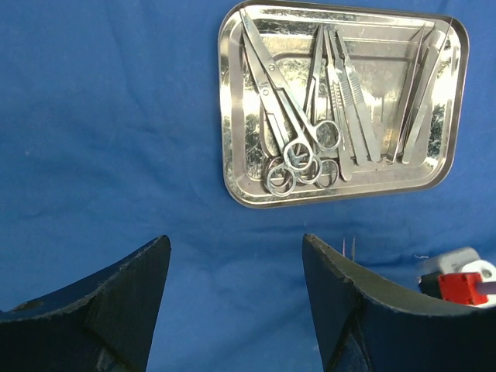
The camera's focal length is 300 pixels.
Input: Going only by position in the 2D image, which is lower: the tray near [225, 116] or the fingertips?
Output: the fingertips
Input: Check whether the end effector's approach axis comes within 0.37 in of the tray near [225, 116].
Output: no
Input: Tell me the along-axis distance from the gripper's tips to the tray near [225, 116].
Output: 12.6 cm
